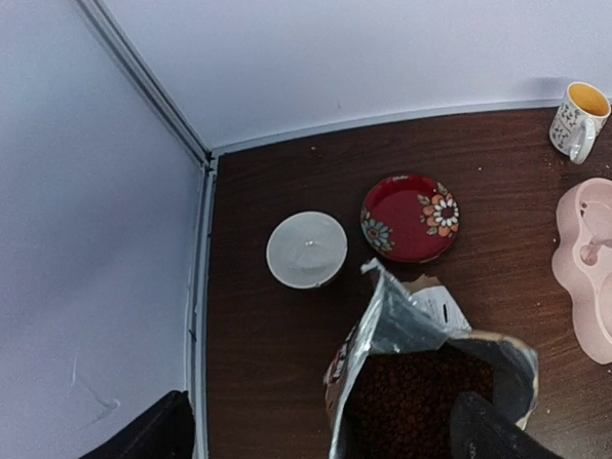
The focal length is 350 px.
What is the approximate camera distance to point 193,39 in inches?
19.21

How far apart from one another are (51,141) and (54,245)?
13.2cm

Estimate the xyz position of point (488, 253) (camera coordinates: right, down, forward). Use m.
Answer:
(0.281, 0.036, 0.482)

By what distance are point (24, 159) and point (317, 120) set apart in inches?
20.69

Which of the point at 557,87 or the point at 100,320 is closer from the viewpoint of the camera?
the point at 100,320

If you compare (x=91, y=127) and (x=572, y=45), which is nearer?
(x=91, y=127)

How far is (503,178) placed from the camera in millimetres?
529

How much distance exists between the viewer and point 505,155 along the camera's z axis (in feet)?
1.793

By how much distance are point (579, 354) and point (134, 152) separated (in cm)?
76.8

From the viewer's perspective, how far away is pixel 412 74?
22.39 inches

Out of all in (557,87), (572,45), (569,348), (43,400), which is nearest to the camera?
(43,400)

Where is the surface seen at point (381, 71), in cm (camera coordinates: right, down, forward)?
(13.3, -28.3, 56.5)

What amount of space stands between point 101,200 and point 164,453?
1.483 feet

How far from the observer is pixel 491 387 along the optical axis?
12.61 inches

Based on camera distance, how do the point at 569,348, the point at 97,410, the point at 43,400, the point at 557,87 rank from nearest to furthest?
the point at 43,400, the point at 97,410, the point at 569,348, the point at 557,87

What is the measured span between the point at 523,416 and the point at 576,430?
1.234 ft

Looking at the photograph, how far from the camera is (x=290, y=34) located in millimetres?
496

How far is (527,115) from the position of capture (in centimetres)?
57.3

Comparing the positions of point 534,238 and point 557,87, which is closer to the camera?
point 534,238

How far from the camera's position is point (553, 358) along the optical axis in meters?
0.386

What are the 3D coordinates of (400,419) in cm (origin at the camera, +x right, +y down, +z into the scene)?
(9.8, 19.9, 31.5)

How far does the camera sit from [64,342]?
0.327 metres

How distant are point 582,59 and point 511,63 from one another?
0.174 metres
